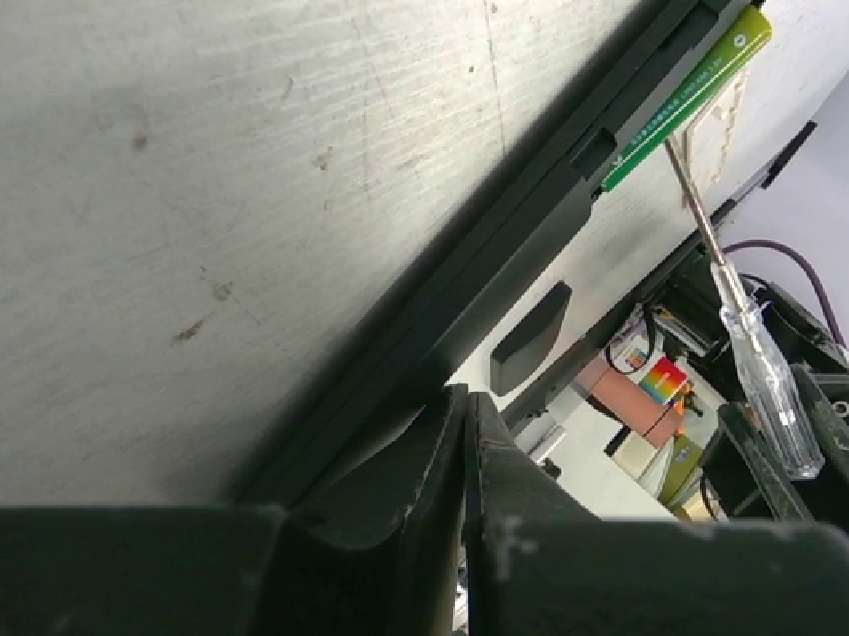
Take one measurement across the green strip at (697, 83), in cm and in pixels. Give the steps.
Actual size ≈ 4.4 cm
Edges: (604, 177), (764, 18)
Apparent size = √((764 - 604)² + (177 - 18)²) = 226 px
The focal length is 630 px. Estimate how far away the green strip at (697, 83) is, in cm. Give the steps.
Distance = focal length × actual size / apparent size = 630 × 4.4 / 226 = 12.3 cm
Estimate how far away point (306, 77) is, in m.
0.061
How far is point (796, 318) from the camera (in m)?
0.469
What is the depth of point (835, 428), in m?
0.185
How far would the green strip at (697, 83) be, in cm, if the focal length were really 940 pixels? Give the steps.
Distance = focal length × actual size / apparent size = 940 × 4.4 / 226 = 18.3 cm
